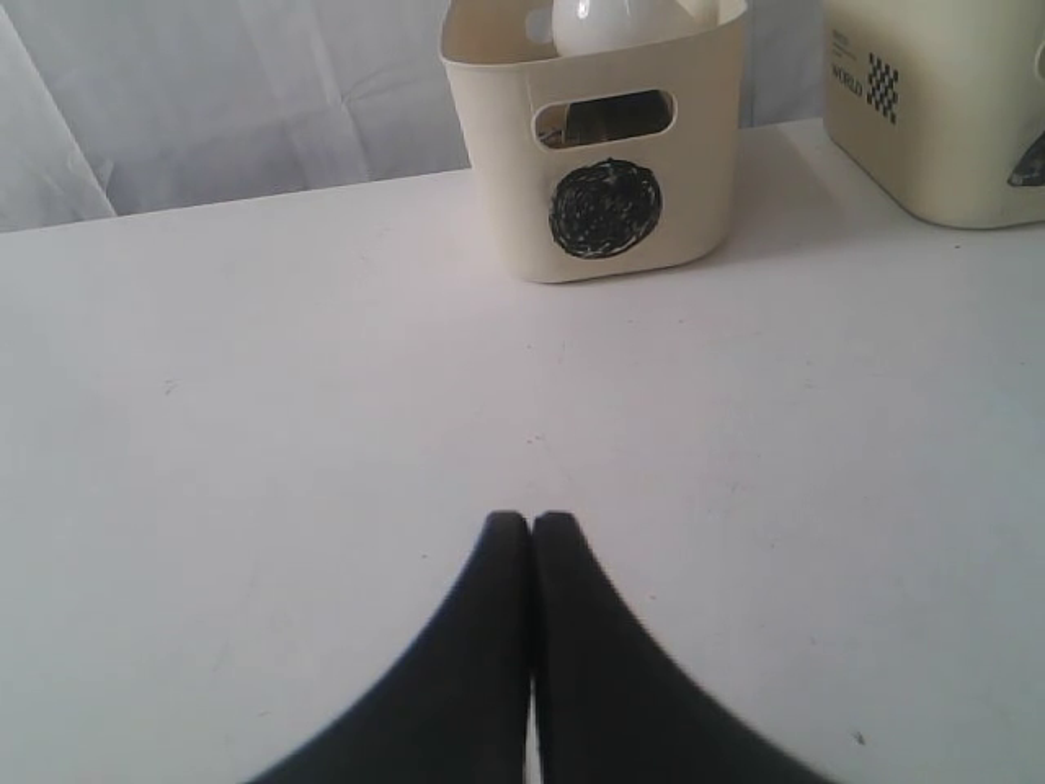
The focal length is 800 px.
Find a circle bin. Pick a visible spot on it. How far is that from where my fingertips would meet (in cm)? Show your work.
Where the fingertips would meet: pixel (531, 570), depth ≈ 12.0 cm
Circle bin: pixel (604, 154), depth ≈ 45.1 cm
Ahead = object depth - fingertip depth = 45.1 - 12.0 = 33.1 cm
Right of the fingertips ≈ 4.6 cm
Down from the fingertips ≈ -14.5 cm
Total distance = sqrt(ahead^2 + right^2 + down^2) = sqrt(33.1^2 + 4.6^2 + (-14.5)^2) = 36.4 cm
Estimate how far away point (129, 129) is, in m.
0.761
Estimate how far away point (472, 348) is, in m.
0.471
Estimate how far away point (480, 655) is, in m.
0.079
